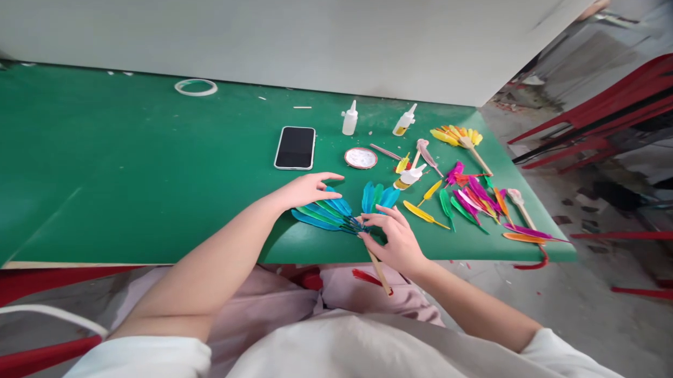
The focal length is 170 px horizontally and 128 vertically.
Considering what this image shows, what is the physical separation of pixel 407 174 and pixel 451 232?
167mm

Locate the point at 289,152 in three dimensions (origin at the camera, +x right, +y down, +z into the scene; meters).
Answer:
(-0.099, -0.101, 0.366)

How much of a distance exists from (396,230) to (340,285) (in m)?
0.211

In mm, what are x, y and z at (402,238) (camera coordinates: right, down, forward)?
(91, 90, 228)

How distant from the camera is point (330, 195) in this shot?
29.6cm

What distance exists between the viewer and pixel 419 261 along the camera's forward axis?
229mm

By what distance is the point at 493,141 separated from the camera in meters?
0.462

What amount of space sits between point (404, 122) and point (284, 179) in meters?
0.327

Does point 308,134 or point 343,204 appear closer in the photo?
point 343,204

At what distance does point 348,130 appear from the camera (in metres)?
0.409

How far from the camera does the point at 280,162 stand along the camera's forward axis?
35.2 cm

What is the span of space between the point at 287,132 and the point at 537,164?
2.215 metres

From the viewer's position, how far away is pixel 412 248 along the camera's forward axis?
232 millimetres

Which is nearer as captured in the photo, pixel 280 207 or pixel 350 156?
pixel 280 207

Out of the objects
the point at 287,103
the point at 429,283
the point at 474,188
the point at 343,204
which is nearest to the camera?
the point at 429,283

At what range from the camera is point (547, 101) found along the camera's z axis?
5.619 feet

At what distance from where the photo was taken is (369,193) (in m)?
0.316

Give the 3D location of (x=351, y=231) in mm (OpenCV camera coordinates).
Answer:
(26, 96, 292)

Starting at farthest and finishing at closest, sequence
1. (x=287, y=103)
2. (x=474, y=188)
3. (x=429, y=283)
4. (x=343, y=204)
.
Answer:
(x=287, y=103) > (x=474, y=188) > (x=343, y=204) > (x=429, y=283)

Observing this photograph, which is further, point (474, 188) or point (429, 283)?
point (474, 188)

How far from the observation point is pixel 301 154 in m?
0.364

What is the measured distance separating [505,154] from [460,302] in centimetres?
49.2

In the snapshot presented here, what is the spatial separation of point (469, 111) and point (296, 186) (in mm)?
644
